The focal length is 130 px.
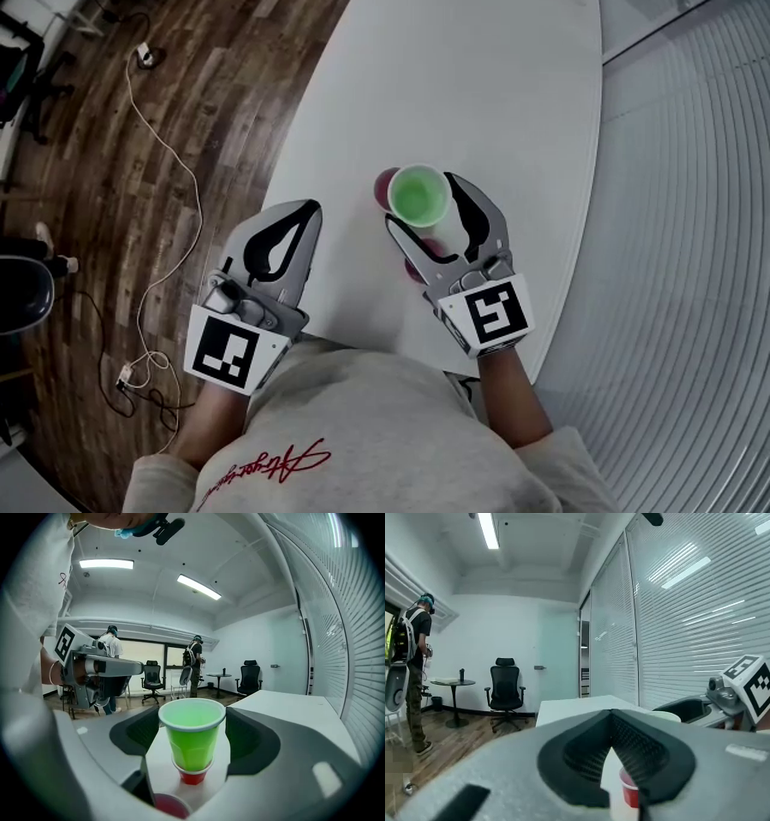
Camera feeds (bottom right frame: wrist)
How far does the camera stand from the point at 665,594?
0.54m

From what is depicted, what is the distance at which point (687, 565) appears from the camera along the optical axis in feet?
1.20

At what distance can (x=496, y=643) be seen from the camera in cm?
262.5

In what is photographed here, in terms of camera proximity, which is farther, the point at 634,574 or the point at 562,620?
the point at 562,620

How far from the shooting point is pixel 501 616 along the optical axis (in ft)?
8.66

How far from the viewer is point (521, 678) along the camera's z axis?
2.71 m

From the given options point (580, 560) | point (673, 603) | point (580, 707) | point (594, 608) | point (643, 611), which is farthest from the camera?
point (580, 560)

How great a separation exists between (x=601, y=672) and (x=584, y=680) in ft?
4.78

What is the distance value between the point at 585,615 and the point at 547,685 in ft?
5.76

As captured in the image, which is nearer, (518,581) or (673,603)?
(673,603)

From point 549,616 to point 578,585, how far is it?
1.18 m

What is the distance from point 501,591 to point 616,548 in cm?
277.4

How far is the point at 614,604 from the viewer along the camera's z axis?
3.758 ft

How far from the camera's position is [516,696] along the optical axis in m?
2.48

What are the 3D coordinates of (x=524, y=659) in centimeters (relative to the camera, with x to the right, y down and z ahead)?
(-111.3, -14.2, 271.7)

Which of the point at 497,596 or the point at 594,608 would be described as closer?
the point at 594,608

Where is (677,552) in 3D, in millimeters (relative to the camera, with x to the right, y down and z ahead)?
(515, -619, 395)

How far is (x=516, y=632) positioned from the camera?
2.69 m

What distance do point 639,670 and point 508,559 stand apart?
3687mm

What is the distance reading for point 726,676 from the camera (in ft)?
0.38

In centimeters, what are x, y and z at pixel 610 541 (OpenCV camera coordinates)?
(33.4, -161.6, 117.7)

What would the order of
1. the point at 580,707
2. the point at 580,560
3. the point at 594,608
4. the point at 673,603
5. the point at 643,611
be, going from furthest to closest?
the point at 580,560
the point at 594,608
the point at 580,707
the point at 643,611
the point at 673,603

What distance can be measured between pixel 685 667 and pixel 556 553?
3.45 metres
